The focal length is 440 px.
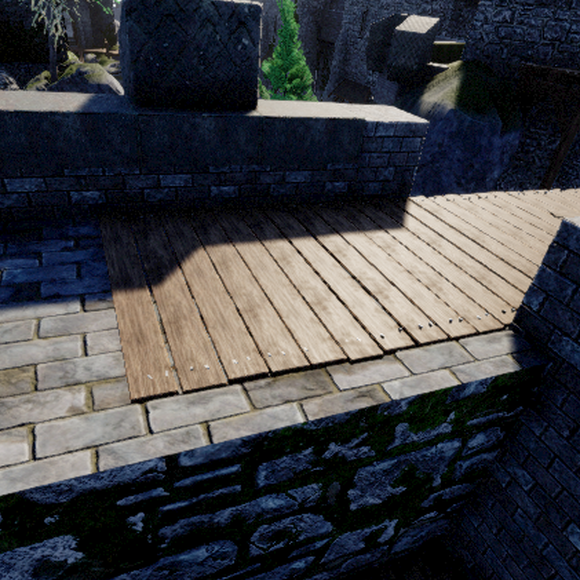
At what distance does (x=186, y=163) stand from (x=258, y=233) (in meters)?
1.13

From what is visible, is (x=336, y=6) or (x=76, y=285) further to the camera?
(x=336, y=6)

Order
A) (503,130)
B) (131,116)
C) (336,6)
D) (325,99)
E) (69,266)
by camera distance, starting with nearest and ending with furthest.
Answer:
(69,266) → (131,116) → (503,130) → (325,99) → (336,6)

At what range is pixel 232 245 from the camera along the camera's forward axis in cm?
470

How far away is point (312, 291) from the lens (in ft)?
13.3

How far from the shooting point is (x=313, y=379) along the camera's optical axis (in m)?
3.12

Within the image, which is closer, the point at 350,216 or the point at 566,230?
the point at 566,230

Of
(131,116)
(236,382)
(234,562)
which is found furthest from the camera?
(131,116)

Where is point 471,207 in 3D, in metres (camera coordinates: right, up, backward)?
(2.59, 1.13, -6.50)

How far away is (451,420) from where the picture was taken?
11.2ft

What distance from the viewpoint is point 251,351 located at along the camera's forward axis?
10.6ft

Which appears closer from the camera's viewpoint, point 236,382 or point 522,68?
point 236,382

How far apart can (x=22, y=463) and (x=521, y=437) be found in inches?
154

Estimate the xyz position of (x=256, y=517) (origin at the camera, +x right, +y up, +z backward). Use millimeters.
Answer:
(-249, -1705, -3098)

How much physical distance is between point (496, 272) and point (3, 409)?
181 inches

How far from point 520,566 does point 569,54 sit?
18674 millimetres

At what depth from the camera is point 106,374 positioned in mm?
2930

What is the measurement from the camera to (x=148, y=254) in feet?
14.3

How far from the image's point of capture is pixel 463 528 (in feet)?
15.2

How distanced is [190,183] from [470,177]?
46.2 ft

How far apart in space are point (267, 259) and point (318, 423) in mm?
2127

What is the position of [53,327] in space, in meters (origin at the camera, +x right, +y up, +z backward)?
(-1.78, -0.29, -3.30)

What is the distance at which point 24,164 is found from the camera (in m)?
4.56
